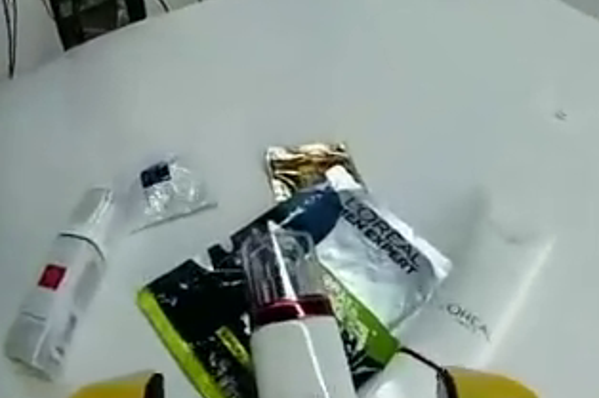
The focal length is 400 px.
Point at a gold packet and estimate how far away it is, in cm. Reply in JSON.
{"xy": [298, 168], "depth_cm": 28.4}
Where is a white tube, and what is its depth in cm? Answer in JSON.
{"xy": [460, 326], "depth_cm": 17.5}
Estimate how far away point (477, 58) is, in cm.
42.9
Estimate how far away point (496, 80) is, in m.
0.39
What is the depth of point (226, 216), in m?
0.26
